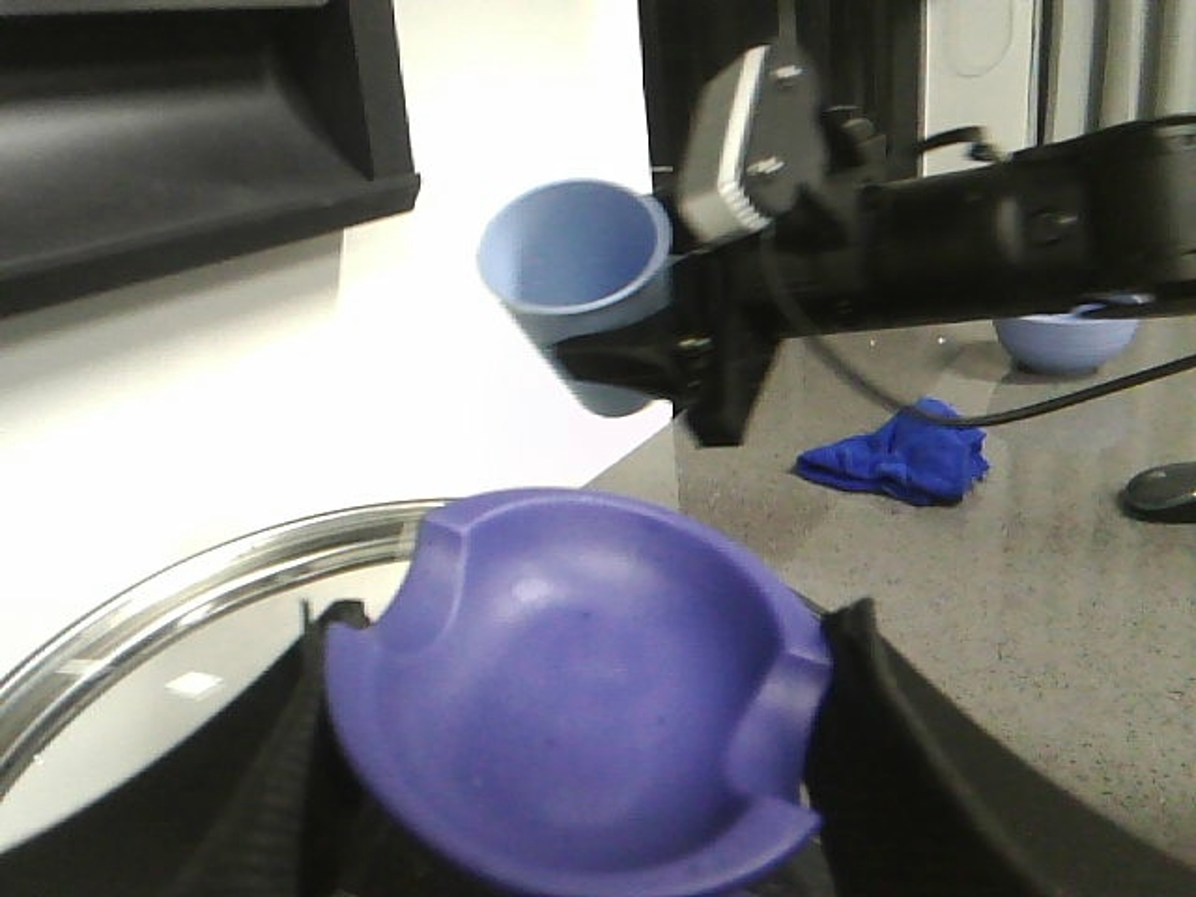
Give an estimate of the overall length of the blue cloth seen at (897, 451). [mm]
127 millimetres
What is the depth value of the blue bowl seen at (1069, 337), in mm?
958 millimetres
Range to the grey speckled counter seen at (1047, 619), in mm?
625 millimetres
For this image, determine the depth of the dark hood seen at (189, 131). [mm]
471 millimetres
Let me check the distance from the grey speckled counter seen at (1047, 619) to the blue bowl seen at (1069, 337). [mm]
437 millimetres
